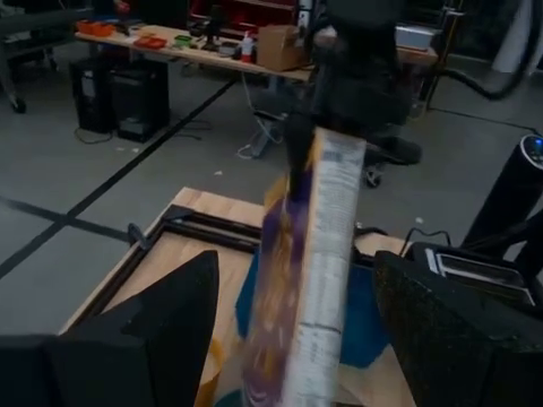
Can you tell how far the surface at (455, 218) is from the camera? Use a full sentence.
The picture puts the surface at (455, 218) at a depth of 2.60 metres.
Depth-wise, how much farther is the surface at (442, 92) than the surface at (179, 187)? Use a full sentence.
Behind the surface at (179, 187), at a greater camera distance, sits the surface at (442, 92), by 2.56 metres.
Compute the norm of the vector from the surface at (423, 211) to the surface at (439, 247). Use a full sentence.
Measured point to point, the surface at (423, 211) and the surface at (439, 247) are 2.11 metres apart.
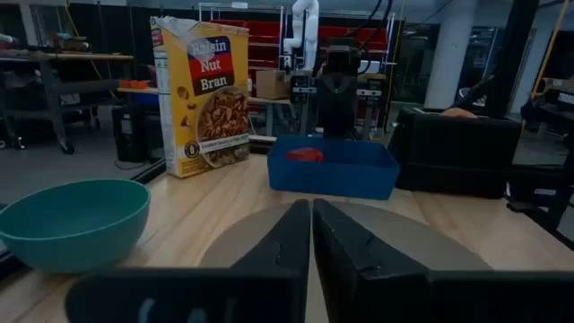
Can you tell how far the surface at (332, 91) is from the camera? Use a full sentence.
The picture puts the surface at (332, 91) at a depth of 0.52 metres.
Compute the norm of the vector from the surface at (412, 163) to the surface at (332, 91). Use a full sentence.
Measured point to point, the surface at (412, 163) and the surface at (332, 91) are 0.23 metres apart.
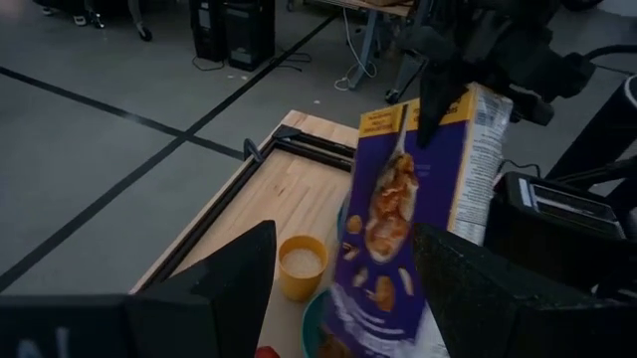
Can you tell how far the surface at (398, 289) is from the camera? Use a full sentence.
The picture puts the surface at (398, 289) at a depth of 0.33 metres.
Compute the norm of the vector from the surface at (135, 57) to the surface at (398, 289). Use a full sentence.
Measured point to point, the surface at (135, 57) and the surface at (398, 289) are 3.45 metres apart.
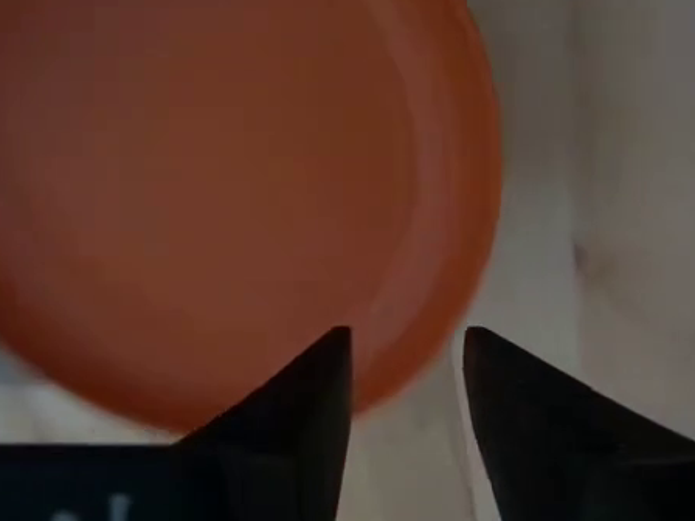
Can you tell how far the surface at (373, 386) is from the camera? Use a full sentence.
The picture puts the surface at (373, 386) at a depth of 0.19 metres.
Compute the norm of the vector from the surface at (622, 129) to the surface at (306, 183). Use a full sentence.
Measured point to point, the surface at (622, 129) and the surface at (306, 183) are 0.11 metres apart.
